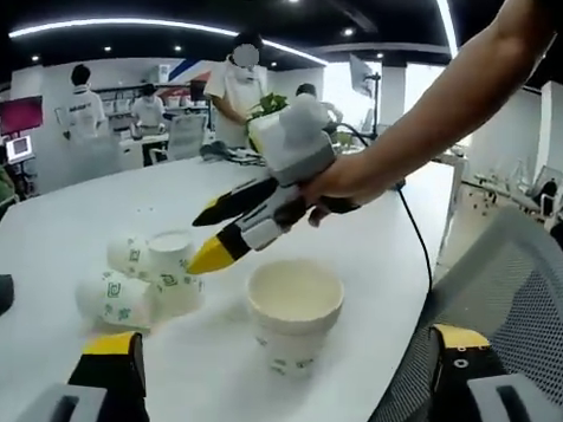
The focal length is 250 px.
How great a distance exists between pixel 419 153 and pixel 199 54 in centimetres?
639.4

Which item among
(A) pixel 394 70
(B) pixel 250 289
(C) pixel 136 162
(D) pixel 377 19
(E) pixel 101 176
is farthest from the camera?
(A) pixel 394 70

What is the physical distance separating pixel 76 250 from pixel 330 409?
501mm

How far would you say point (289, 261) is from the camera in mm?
212

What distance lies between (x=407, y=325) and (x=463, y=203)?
13.860 ft

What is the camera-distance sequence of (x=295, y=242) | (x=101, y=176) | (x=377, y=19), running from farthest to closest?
1. (x=377, y=19)
2. (x=101, y=176)
3. (x=295, y=242)

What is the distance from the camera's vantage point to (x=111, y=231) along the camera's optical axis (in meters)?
0.450

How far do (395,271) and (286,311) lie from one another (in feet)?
0.906

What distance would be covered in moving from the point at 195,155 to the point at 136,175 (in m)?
1.749

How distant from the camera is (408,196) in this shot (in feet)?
2.463

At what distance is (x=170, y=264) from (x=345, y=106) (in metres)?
5.898

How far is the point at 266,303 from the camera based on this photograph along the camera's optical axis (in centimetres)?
16.7

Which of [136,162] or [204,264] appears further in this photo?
[136,162]

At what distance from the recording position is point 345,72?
5.276 metres

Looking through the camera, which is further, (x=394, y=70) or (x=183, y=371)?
(x=394, y=70)

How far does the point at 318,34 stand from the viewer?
435.6 centimetres

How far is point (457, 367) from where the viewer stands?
0.193ft

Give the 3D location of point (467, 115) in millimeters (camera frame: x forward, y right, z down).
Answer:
(187, 187, -98)

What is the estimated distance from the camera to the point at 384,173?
23.8 centimetres

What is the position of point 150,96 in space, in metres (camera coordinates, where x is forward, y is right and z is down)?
(3.337, -2.105, -1.860)

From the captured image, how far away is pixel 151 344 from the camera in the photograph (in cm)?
21.7

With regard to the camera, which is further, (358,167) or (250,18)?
(250,18)

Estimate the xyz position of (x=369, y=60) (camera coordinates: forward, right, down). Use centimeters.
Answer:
(503.5, 212.5, -367.4)
